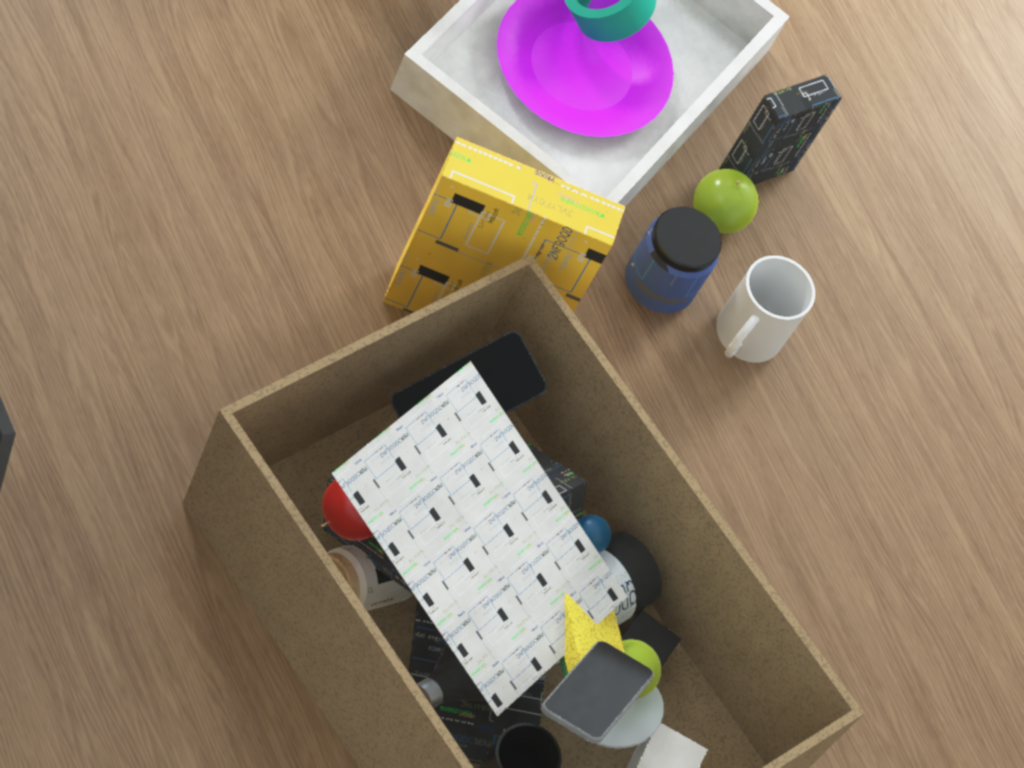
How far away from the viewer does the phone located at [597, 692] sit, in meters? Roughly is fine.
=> About 2.9 m
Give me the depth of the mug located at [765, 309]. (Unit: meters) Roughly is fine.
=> About 3.4 m
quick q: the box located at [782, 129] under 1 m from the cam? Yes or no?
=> No
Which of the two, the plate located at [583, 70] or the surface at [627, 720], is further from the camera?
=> The plate located at [583, 70]
